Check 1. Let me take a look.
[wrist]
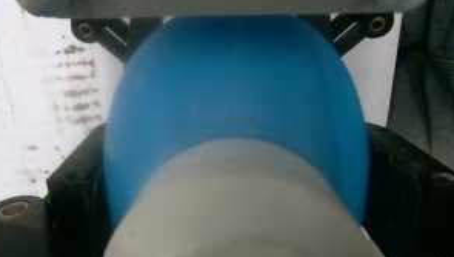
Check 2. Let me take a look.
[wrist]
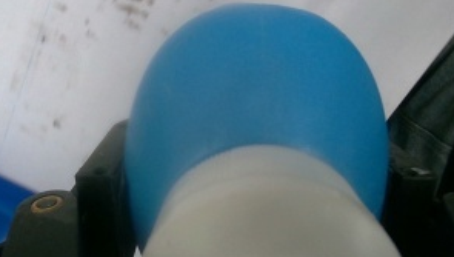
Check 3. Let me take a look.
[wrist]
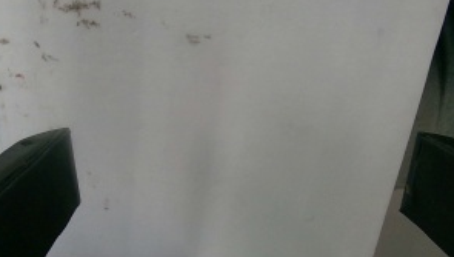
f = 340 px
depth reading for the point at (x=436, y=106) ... 36.6 cm
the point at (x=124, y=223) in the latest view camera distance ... 26.1 cm
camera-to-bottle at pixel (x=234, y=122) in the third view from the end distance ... 7.2 cm
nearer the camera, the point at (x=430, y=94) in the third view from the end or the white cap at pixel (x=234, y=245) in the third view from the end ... The white cap at pixel (x=234, y=245) in the third view from the end
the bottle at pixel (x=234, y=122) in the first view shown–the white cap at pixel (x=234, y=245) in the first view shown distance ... 3.0 cm
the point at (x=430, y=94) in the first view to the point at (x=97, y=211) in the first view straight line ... 40.8 cm
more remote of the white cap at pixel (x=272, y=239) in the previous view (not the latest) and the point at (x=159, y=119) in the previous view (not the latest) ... The point at (x=159, y=119) in the previous view (not the latest)
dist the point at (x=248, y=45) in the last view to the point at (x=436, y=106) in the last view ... 25.3 cm
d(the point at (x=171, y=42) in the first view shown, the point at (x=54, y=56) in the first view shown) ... 21.3 cm
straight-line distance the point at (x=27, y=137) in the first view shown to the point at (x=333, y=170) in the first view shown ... 27.8 cm
